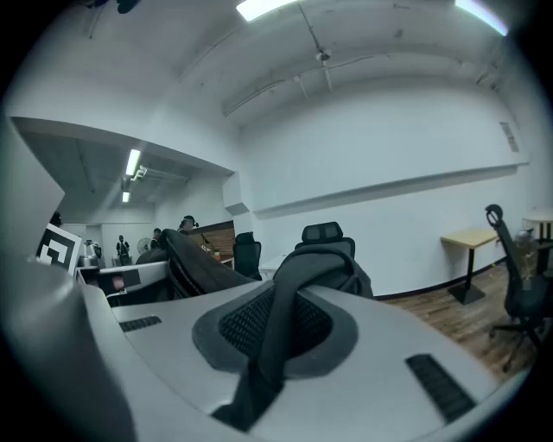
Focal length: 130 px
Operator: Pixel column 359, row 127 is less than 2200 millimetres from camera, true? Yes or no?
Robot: yes
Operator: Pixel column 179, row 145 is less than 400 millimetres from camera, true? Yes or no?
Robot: no
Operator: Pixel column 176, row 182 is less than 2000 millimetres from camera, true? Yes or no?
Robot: no
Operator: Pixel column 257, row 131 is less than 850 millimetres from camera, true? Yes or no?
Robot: no
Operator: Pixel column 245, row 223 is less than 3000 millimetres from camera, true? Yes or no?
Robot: yes
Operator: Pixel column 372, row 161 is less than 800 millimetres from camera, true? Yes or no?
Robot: no
